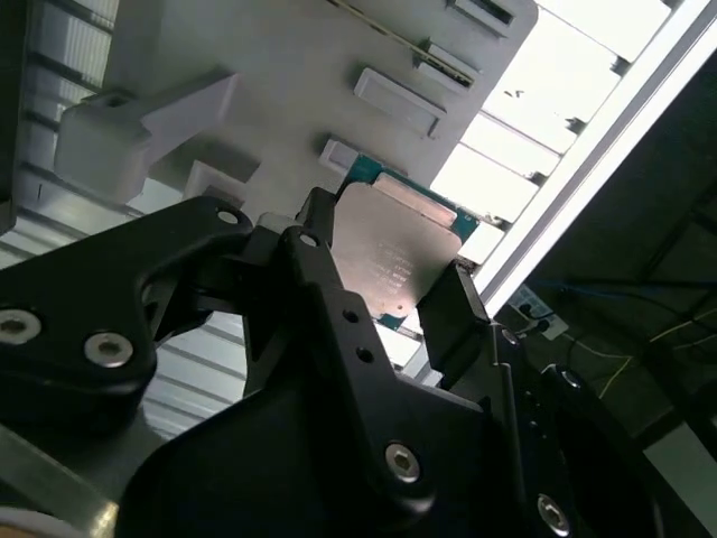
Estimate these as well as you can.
what depth is the cpu near (394, 251) at
No need to be exact. -> That's 14 centimeters.
what depth is the point at (422, 230) at
No need to be exact. -> That's 14 centimeters.
what depth is the point at (512, 325) at
No need to be exact. -> That's 137 centimeters.
what depth is the point at (27, 158) at
No need to be exact. -> That's 31 centimeters.
what depth is the point at (629, 42) at
No need to be exact. -> That's 26 centimeters.
